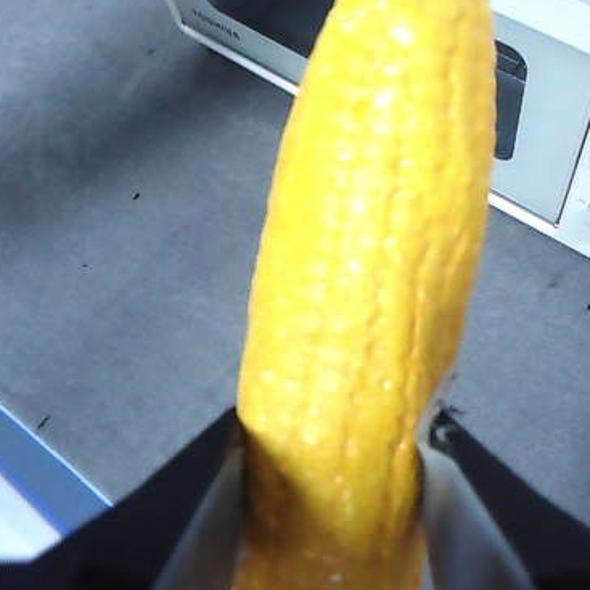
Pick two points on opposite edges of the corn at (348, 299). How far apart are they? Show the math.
Actual size ≈ 3.5 cm
Opposite edges: (252, 282), (463, 321)
Size in pixels = √((463 - 252)² + (321 - 282)²) = 215 px
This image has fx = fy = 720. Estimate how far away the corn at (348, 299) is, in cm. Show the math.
Distance = focal length · actual size / size in pixels = 720 · 3.5 / 215 = 11.7 cm
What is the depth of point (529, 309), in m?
0.43
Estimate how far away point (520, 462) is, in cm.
39.8
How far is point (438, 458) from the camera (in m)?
0.11
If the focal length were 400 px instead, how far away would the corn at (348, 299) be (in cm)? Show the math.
Distance = focal length · actual size / size in pixels = 400 · 3.5 / 215 = 6.5 cm
